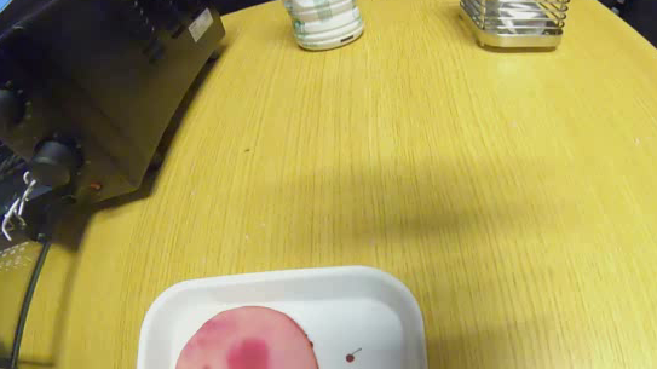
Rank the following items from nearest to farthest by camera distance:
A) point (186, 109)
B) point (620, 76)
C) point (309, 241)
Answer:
point (309, 241)
point (620, 76)
point (186, 109)

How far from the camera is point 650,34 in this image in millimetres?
586

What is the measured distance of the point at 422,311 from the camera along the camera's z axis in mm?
175

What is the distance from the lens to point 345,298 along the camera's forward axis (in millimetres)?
190

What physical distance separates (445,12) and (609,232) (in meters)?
0.320

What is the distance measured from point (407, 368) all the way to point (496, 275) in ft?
0.228

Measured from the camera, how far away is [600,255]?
0.169 metres

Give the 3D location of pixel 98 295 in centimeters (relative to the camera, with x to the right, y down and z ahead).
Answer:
(-17.2, 7.3, 24.4)

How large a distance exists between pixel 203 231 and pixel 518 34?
29.2 cm

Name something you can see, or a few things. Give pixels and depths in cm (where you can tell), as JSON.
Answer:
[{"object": "black toaster oven", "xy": [82, 105]}, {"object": "wooden table", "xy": [564, 246], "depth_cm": 17.8}]

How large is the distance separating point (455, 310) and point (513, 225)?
6.4 centimetres

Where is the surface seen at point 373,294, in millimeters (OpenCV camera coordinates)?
(21, 61, 186)

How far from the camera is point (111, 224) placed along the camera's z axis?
0.286 meters

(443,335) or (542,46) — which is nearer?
(443,335)

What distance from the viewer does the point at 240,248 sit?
23.0 cm

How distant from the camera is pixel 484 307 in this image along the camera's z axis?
0.551 ft

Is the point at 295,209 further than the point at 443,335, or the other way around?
the point at 295,209

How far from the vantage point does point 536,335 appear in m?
0.151
